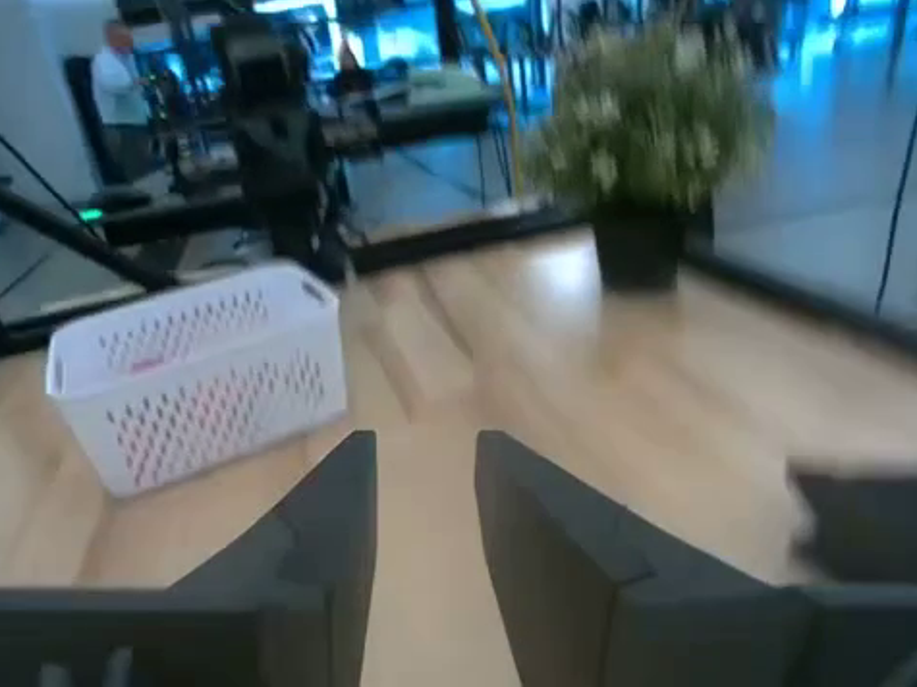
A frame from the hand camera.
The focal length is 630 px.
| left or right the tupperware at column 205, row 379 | Left |
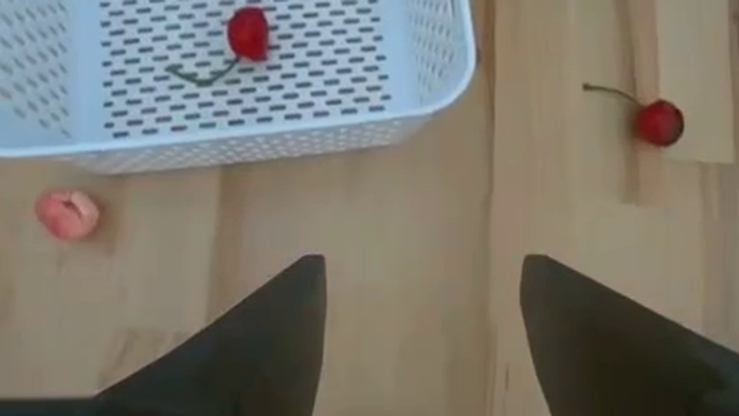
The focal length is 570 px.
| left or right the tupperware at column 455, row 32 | Right |
